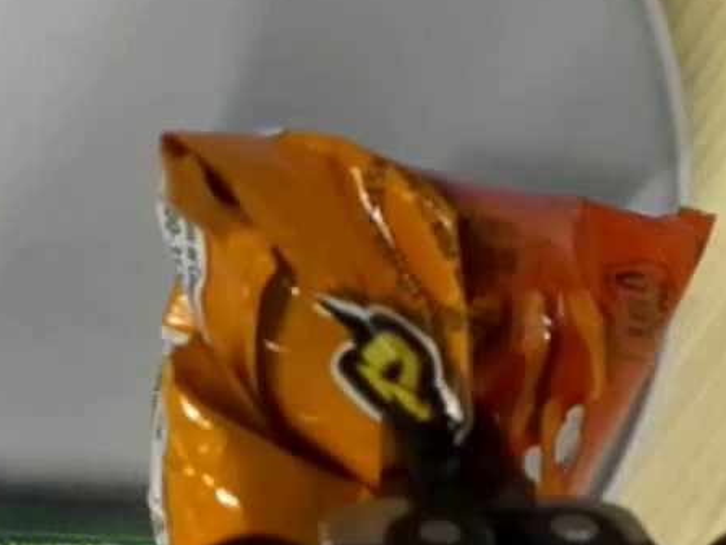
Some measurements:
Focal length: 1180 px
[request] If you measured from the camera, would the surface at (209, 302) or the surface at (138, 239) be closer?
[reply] surface at (209, 302)
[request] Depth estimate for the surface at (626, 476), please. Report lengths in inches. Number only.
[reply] 10.7
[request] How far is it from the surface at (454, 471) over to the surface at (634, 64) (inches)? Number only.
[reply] 4.7
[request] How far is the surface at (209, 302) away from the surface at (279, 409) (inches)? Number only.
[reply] 0.7
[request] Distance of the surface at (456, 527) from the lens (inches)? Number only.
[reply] 4.8
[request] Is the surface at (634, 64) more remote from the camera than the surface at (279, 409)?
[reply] yes
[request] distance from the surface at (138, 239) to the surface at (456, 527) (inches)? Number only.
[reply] 6.1
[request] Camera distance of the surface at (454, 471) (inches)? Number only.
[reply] 6.0
